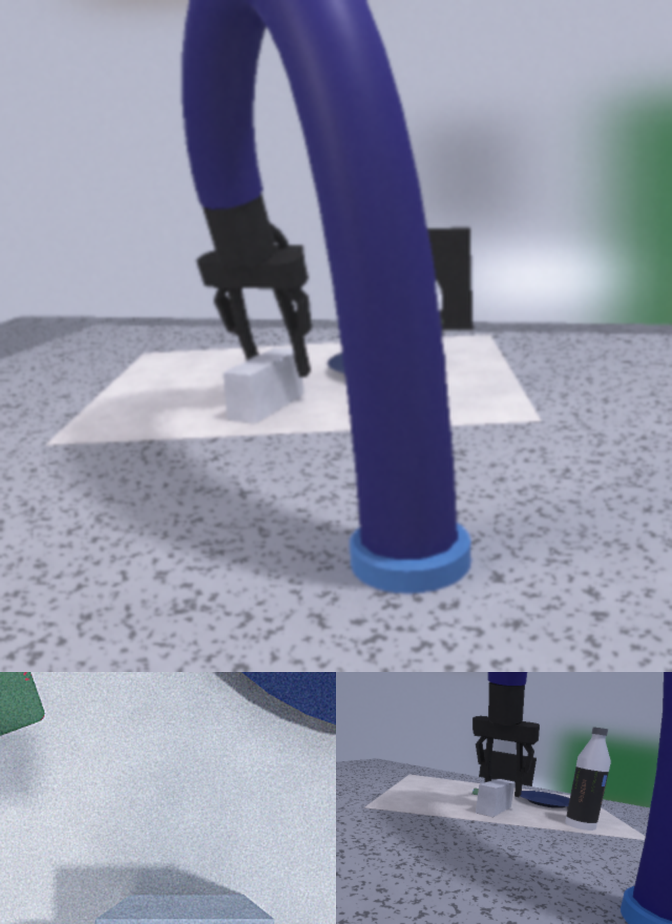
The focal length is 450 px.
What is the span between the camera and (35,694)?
169 mm

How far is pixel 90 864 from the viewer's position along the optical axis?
0.528 ft

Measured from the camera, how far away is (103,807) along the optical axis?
0.535 ft

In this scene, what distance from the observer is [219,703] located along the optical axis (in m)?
0.165

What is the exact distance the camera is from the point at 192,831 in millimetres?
160

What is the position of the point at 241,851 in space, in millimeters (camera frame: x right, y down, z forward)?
(26, 19, 159)

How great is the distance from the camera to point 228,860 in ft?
0.520

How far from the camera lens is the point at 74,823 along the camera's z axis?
0.535 feet

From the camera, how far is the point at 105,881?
6.30 inches

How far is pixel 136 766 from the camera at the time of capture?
0.164 metres
